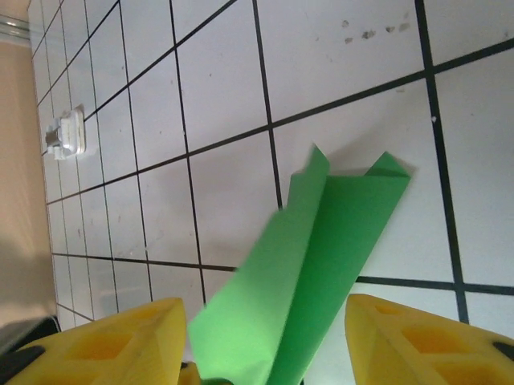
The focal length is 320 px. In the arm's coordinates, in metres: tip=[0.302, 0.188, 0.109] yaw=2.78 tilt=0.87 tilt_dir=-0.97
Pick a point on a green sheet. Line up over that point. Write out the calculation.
Green sheet: pixel (338, 230)
Going straight down, the gripper lands at: (395, 258)
Error right in the image: about -0.031 m
Error up in the image: about 0.013 m
Image right, in the arm's axes = (cos(yaw), sin(yaw)) = (cos(2.78), sin(2.78)) = (-0.935, 0.354)
Image up, in the arm's axes = (-sin(yaw), cos(yaw)) = (-0.354, -0.935)
Move = error right * image right + error up * image up = -0.031 * (-0.935, 0.354) + 0.013 * (-0.354, -0.935) = (0.024, -0.023) m
Goal = tip + move = (0.302, 0.188) + (0.024, -0.023) = (0.326, 0.165) m
Length of the move = sqrt(0.024^2 + (-0.023)^2) = 0.033 m
Lined up before moving (within 0.02 m)? 0.033 >= 0.02, so no
